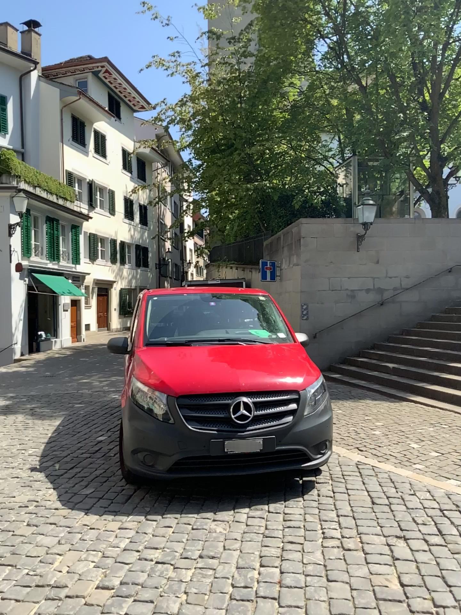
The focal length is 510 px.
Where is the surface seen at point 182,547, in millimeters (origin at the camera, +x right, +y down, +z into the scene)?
(-314, 1553, 3281)

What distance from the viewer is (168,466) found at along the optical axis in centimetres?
431

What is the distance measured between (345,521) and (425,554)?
60cm

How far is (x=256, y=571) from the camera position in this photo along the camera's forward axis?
297 cm

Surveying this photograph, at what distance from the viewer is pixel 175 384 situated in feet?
13.5

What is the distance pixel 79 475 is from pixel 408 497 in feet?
9.30

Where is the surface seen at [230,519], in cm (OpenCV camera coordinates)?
(-1, 157, 377)

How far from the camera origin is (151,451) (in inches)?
169

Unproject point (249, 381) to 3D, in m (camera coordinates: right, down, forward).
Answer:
(0.15, 0.61, 4.08)

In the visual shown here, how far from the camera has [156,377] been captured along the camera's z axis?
4.23 m

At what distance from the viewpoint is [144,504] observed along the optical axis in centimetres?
409

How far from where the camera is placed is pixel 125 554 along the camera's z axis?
10.4 ft

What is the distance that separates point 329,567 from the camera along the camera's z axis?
9.88 ft

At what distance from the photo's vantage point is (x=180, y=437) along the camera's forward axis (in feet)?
13.4
